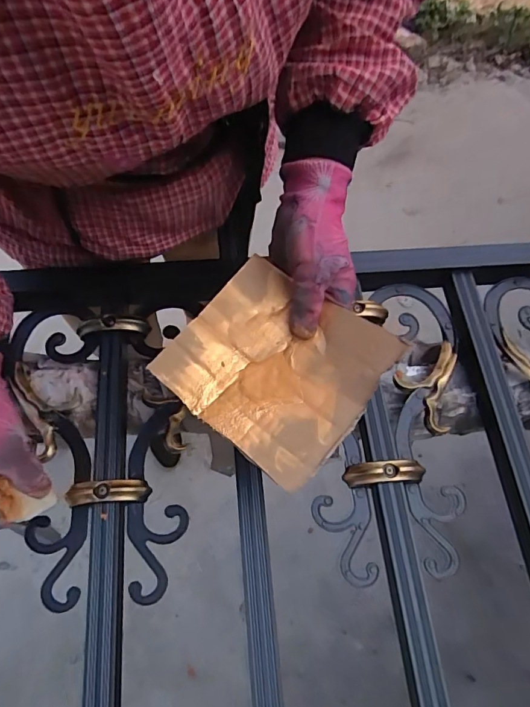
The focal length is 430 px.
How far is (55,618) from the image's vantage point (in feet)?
3.10

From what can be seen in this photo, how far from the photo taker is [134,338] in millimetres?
465

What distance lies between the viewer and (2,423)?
0.32 m

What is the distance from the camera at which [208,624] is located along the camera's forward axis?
0.95 m

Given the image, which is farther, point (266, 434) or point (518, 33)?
point (518, 33)

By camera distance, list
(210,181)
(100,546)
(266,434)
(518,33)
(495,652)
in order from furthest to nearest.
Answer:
(518,33) → (495,652) → (210,181) → (100,546) → (266,434)

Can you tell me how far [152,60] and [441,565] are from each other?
43.2 centimetres

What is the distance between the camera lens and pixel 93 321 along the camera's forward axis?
0.46 meters

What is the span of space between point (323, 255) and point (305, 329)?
57 millimetres

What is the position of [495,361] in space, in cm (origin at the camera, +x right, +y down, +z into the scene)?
(24.6, 1.0, 46.7)

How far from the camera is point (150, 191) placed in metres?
0.40

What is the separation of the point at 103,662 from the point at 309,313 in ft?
1.09

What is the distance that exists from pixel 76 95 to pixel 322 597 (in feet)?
3.68

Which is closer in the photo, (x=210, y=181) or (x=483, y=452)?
(x=210, y=181)

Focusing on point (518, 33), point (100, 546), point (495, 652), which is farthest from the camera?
point (518, 33)

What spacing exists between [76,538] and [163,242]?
12.14 inches

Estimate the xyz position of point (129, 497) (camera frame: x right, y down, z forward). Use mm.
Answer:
(-127, 135, 383)

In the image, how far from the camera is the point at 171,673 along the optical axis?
886mm

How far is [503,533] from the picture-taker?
1.08 meters

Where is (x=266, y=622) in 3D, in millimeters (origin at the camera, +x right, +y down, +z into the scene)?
(1, 234, 350)

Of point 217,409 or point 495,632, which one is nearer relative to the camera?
point 217,409

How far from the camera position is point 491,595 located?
1.10 m

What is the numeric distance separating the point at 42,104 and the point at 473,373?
0.45 m
